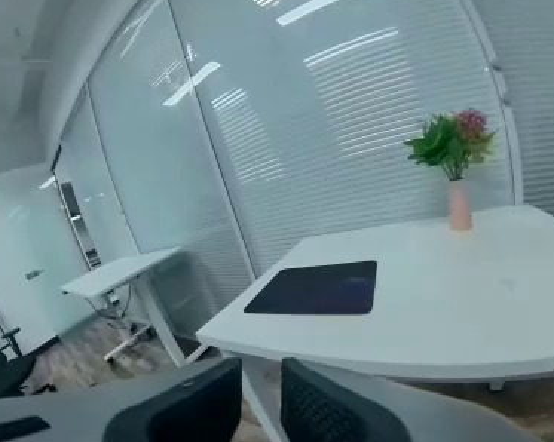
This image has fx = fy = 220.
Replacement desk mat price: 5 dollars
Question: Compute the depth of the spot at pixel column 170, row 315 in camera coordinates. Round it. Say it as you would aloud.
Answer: one hundred seventy-six centimetres

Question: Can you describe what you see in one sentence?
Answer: I see an office with white desks beside glass partition walls, a dark mat on the nearest desk, and a pink vase of flowers and green leaves.

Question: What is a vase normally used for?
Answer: Holding and displaying flowers

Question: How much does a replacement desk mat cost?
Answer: A replacement desk mat costs 5 dollars.

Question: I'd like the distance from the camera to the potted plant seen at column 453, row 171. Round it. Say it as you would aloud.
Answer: fifty centimetres

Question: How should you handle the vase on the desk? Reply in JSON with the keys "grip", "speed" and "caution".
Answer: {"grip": "gently around the body of the vase", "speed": "slow", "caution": "keep it upright and avoid crushing the flowers"}

